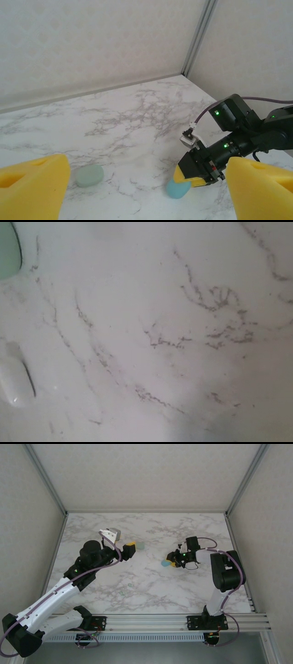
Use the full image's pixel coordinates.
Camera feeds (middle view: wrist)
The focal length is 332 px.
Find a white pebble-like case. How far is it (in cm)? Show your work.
Pixel: (12, 382)
Edge pixels: (3, 360), (20, 407)
Span in the image = sqrt((20 - 3)^2 + (407 - 360)^2) = 50 px
Physical span ≈ 4.1 cm
Depth = focal length * physical span / span in the image = 332 * 4.1 / 50 = 27.2 cm
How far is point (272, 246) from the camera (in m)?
0.071
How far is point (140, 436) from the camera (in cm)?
15.0
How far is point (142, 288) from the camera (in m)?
0.112
